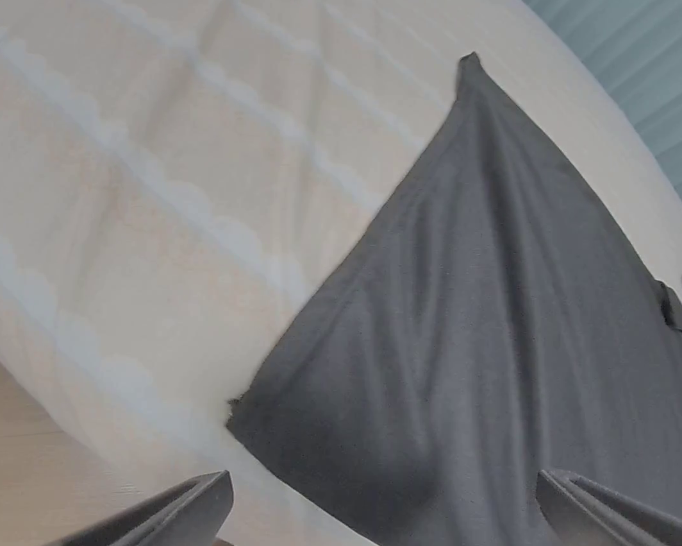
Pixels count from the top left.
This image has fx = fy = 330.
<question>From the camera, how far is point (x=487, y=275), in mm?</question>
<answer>Somewhere near 199 mm.</answer>
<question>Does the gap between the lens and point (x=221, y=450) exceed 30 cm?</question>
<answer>no</answer>
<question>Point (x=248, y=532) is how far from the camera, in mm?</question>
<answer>I'd estimate 113 mm.</answer>
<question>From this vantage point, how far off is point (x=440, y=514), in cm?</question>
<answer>Around 12.6 cm.</answer>
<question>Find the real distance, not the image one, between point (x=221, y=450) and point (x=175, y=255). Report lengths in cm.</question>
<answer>I'd say 8.3 cm.</answer>
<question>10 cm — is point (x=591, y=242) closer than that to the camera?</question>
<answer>no</answer>
